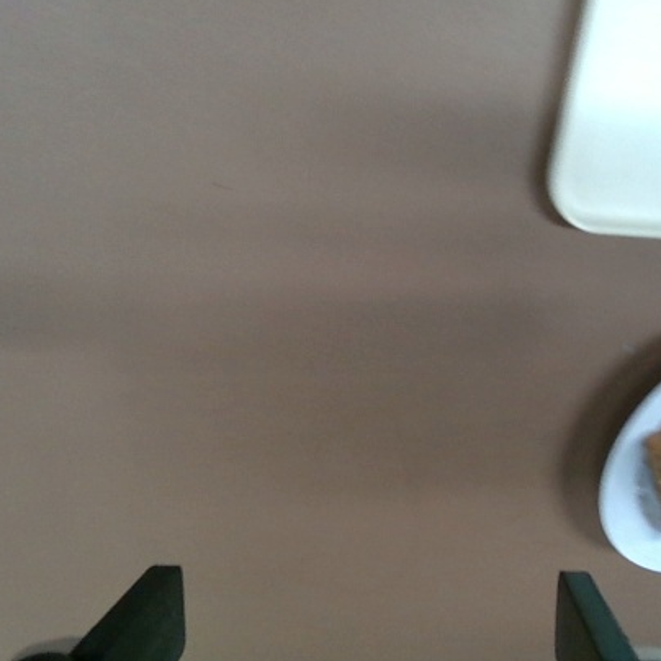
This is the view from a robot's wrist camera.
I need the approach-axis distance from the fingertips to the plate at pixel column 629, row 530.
12.1in

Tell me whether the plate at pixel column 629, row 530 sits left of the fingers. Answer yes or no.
no

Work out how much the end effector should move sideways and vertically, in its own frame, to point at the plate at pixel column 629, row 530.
6.9in right and 3.6in down

